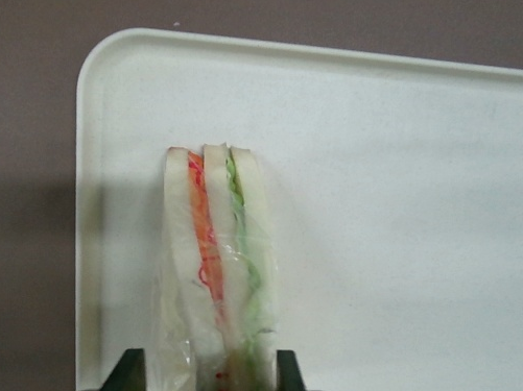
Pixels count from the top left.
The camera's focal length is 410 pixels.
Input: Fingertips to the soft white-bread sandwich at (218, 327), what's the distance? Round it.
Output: I estimate 2 centimeters.
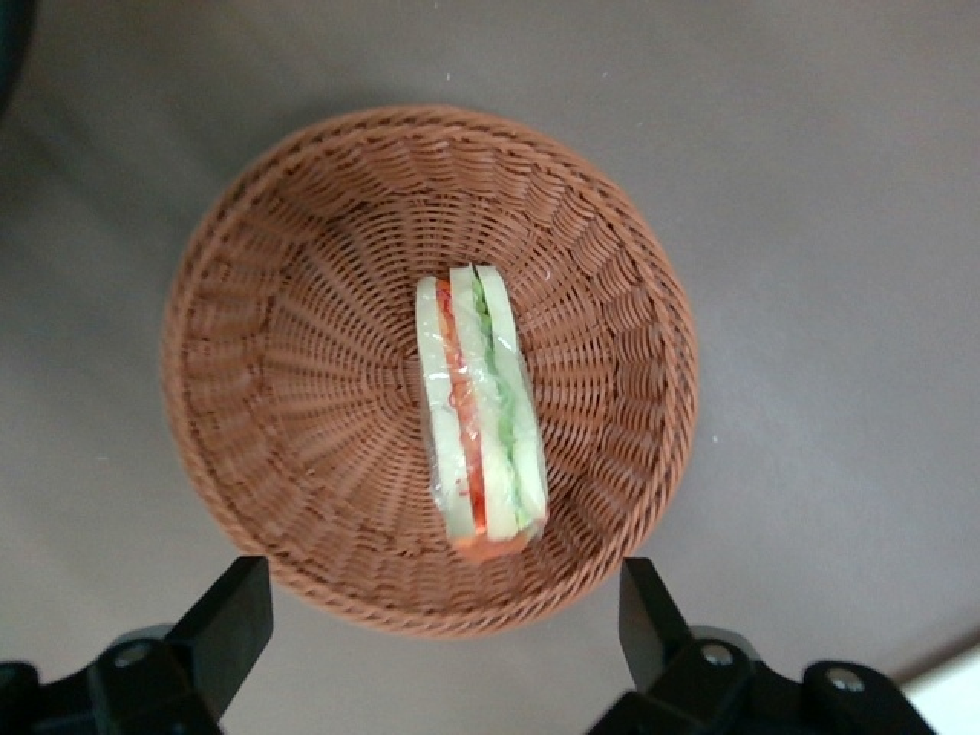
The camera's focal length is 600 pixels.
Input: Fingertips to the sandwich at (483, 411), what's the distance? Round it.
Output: I estimate 12 centimeters.
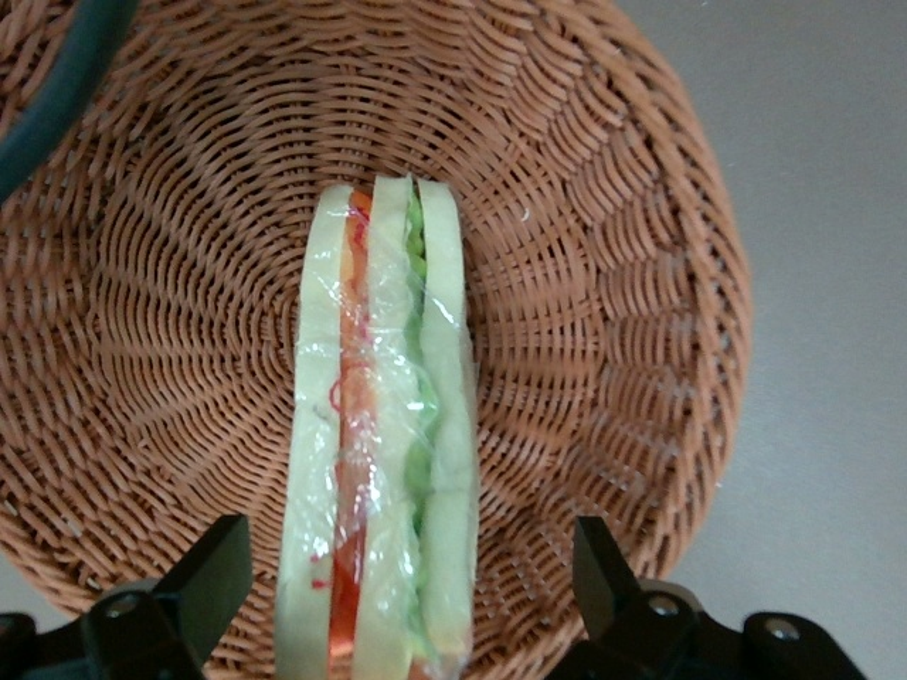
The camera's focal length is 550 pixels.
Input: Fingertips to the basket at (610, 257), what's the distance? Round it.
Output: I estimate 12 centimeters.
